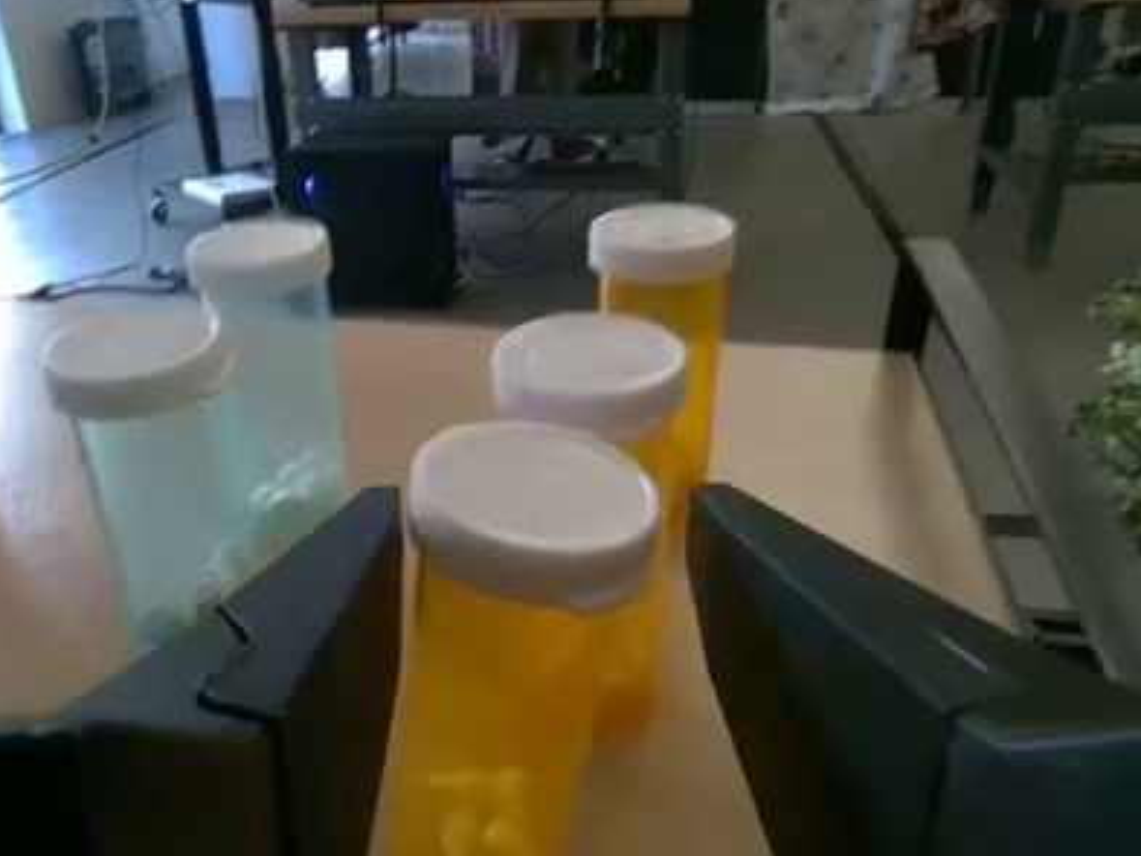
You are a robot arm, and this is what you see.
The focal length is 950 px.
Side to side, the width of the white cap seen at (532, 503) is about 2.5 cm.
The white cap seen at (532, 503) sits 9.2 cm from the camera.
